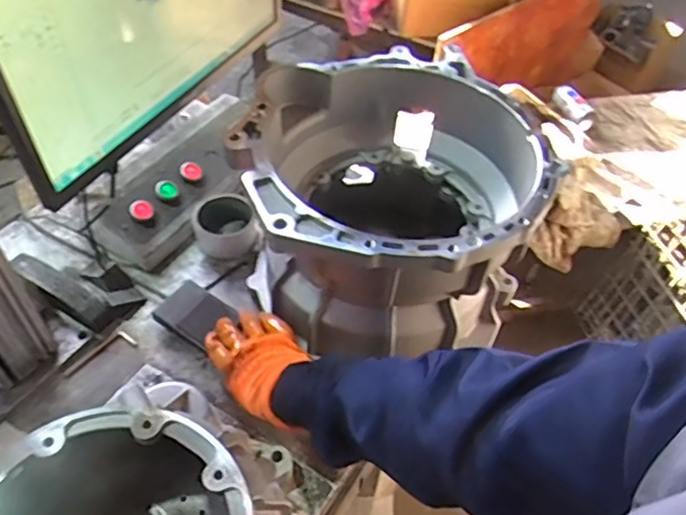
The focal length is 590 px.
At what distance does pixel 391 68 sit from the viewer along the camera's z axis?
73.6 cm

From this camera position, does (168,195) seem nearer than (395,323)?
No

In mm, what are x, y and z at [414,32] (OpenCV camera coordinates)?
(242, -766, 2015)

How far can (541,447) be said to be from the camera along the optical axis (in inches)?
11.94

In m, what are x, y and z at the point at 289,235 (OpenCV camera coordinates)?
(-0.048, -0.020, 0.531)

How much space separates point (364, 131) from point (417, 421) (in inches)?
18.10

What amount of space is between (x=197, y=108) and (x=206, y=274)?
1.281 feet

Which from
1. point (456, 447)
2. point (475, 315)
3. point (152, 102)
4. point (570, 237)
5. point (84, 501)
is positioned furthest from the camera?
point (570, 237)

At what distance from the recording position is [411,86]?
2.479 ft

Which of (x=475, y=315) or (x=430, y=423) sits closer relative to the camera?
(x=430, y=423)

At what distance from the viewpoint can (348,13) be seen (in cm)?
205.3

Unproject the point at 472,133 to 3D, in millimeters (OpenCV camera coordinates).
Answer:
(162, -156, 744)

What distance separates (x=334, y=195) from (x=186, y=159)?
0.23 m

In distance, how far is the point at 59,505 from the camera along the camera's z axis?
23.30 inches

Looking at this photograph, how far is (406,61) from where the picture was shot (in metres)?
0.74

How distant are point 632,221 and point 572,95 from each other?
1.730ft

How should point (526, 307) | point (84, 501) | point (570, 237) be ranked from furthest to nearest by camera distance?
point (526, 307) > point (570, 237) > point (84, 501)

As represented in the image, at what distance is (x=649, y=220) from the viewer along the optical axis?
143.5 centimetres

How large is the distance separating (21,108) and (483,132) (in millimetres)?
503

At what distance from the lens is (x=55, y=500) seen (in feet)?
1.95

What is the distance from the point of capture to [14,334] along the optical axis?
25.44 inches

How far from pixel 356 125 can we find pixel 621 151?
46.51 inches

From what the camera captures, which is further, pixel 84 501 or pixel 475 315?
pixel 475 315
